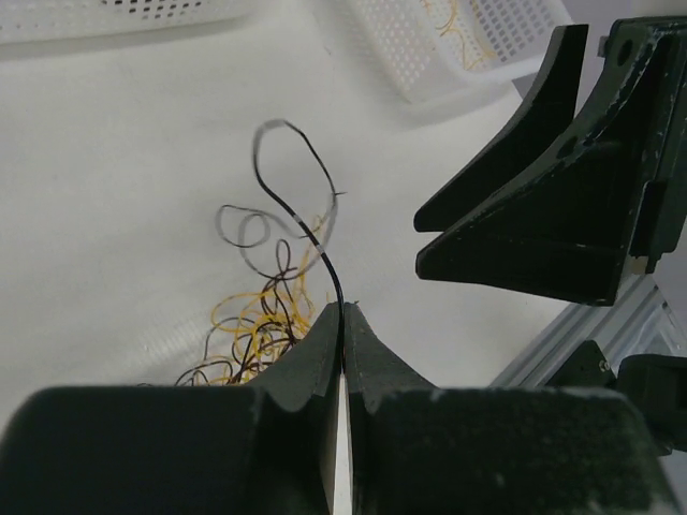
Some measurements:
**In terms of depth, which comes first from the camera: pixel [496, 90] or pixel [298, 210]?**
Pixel [298, 210].

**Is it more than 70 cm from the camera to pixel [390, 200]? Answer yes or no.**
No.

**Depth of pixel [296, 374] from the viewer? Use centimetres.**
8.4 cm.

